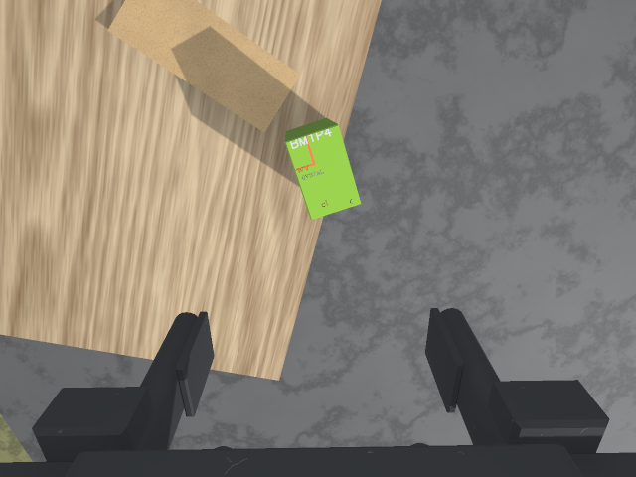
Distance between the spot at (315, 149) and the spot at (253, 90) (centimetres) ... 10.5
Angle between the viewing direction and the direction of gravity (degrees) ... 20
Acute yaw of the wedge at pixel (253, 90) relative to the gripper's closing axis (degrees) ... 34
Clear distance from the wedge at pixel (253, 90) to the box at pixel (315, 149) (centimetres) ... 1.4
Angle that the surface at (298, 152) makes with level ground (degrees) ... 0
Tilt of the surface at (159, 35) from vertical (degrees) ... 78
